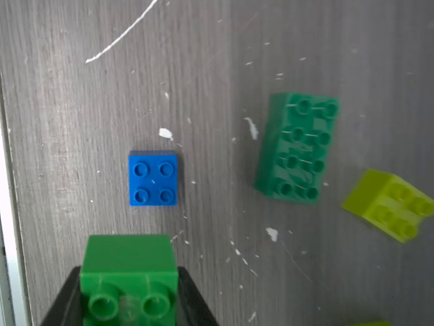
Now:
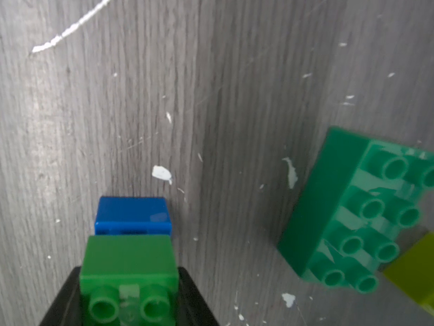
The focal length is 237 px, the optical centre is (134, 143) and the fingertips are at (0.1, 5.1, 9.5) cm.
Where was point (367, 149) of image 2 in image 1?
[288, 99]
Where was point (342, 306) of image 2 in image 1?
[318, 239]
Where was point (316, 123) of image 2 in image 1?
[262, 92]
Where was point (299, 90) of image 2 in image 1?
[246, 73]
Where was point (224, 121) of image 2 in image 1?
[202, 96]
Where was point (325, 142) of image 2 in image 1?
[269, 104]
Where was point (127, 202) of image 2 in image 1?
[144, 155]
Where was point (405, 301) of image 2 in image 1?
[368, 231]
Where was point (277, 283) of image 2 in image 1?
[260, 219]
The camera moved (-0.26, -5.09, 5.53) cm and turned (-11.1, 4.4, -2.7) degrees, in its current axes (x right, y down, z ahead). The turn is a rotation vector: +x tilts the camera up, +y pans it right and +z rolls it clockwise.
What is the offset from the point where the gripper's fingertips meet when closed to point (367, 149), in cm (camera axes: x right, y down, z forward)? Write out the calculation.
In image 1: (288, 99)
Lens distortion: small
Without the rotation = (288, 99) rotated by (11.1, -4.4, 2.7) degrees = (273, 60)
Disparity in x = 273 - 367 = -94 px
Pixels from centre = 273 - 134 = 139 px
Depth = (focal length · move right - pixels from centre · move ahead) / disparity = (237 · (-0.26) - 139 · 5.53) / (-94) = (-61.62 - 768.67) / (-94) = -830.29 / (-94) = 8.8 cm
Right of the camera = (x - centre x) · depth / focal length = (367 - 134) · 8.8 / 237 = 8.7 cm
Down from the camera = (y - centre y) · depth / focal length = (149 - 143) · 8.8 / 237 = 0.2 cm
From the fingertips = (right, down, depth) - fingertips = (8.7, 0.2, 8.8) - (0.1, 5.1, 9.5) = (8.6, -4.9, -0.7) cm
Between the fingers? no
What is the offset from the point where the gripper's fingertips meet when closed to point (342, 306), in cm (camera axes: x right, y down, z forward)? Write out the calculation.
In image 1: (318, 239)
Lens distortion: small
Without the rotation = (318, 239) rotated by (11.1, -4.4, 2.7) degrees = (278, 192)
Disparity in y = 192 - 306 = -114 px
Pixels from centre = 192 - 143 = 49 px
Depth = (focal length · move down - pixels from centre · move ahead) / disparity = (237 · (-5.09) - 49 · 5.53) / (-114) = (-1206.33 - 270.97) / (-114) = -1477.3 / (-114) = 13.0 cm
Right of the camera ≈ 11.5 cm
Down from the camera ≈ 8.3 cm
From the fingertips = (right, down, depth) - fingertips = (11.5, 8.3, 13.0) - (0.1, 5.1, 9.5) = (11.4, 3.2, 3.5) cm
Between the fingers? no
